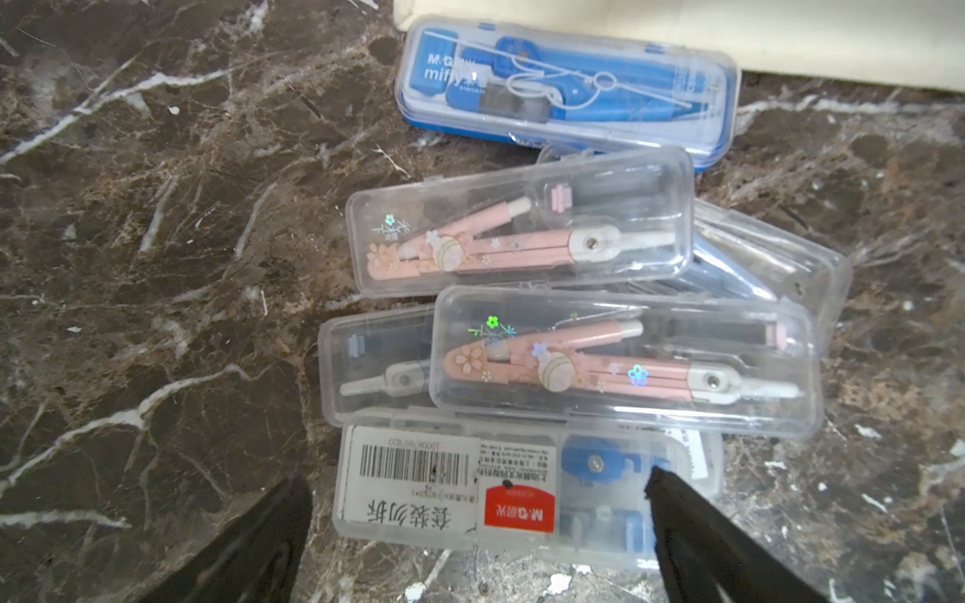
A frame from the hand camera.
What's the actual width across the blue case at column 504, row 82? Around 5.0 cm
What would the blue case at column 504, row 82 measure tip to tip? Around 15.6 cm
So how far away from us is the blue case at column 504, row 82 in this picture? Around 16.1 cm
